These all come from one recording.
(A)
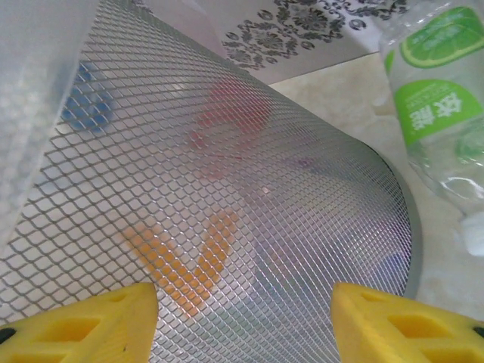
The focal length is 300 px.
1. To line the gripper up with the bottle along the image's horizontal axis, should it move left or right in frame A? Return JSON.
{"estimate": "right"}
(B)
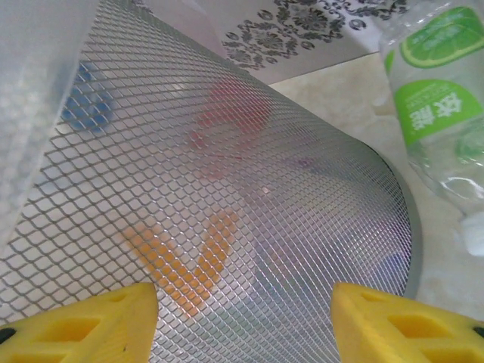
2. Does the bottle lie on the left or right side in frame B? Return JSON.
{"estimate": "right"}
